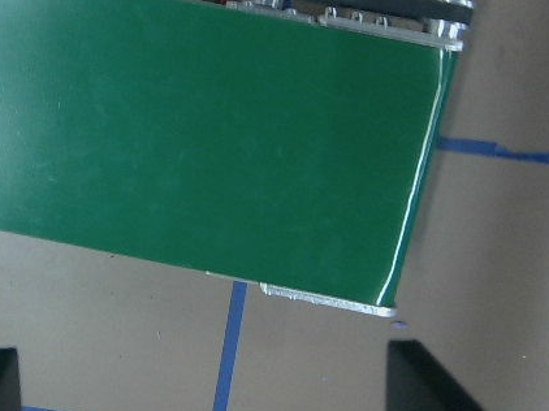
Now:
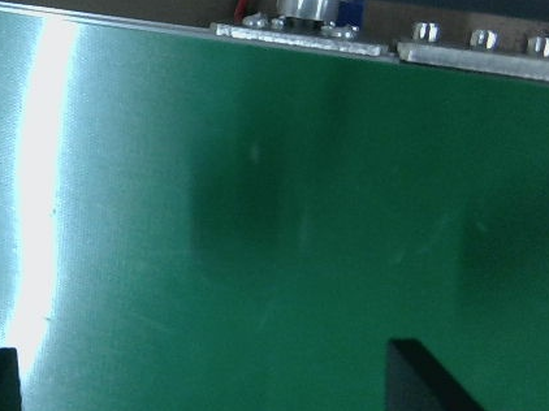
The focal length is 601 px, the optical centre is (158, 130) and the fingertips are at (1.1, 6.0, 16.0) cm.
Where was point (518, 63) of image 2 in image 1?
[373, 26]
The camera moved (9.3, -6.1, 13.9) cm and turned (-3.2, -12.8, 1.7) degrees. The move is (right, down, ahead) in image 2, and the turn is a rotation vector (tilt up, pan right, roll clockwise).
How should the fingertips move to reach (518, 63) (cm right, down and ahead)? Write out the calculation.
In image 1: (373, 26)
Lens distortion: small
With the camera's turn undone = (373, 26) rotated by (3.2, 12.8, -1.7) degrees = (540, -33)
Disparity in y = -33 - 63 = -96 px
Pixels from centre = -33 - 130 = -163 px
Depth = (focal length * move down - pixels from centre * move ahead) / disparity = (601 * (-6.1) - (-163) * 13.9) / (-96) = (-3666.1 - (-2265.7)) / (-96) = -1400.4 / (-96) = 14.6 cm
Right of the camera = (x - centre x) * depth / focal length = (518 - 158) * 14.6 / 601 = 8.7 cm
Down from the camera = (y - centre y) * depth / focal length = (63 - 130) * 14.6 / 601 = -1.6 cm
Offset = (right, down, depth) - fingertips = (8.7, -1.6, 14.6) - (1.1, 6.0, 16.0) = (7.6, -7.6, -1.4) cm
Would closing now pinch that exact spot? no
